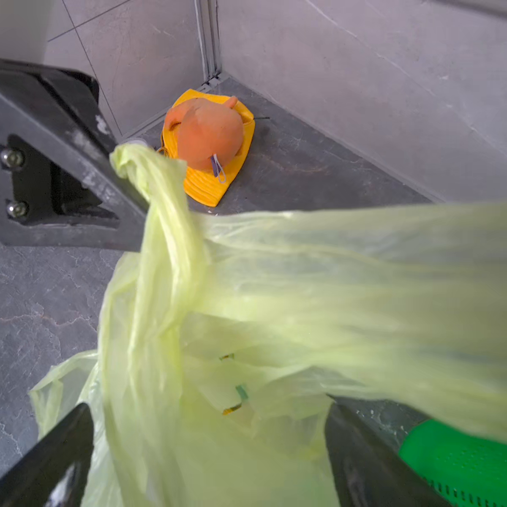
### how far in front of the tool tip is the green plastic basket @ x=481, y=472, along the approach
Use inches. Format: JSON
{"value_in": 3.6}

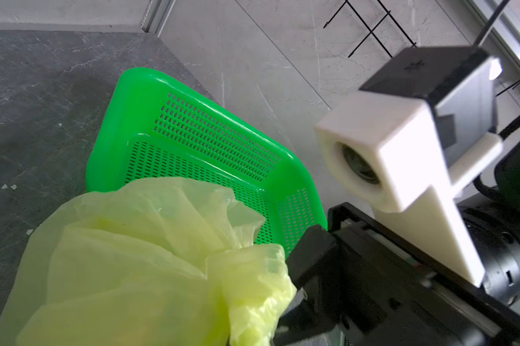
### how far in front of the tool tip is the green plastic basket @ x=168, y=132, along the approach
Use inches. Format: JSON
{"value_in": 14.6}

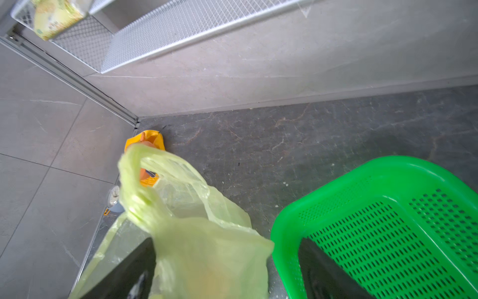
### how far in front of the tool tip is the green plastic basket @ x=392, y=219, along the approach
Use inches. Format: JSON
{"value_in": 5.9}

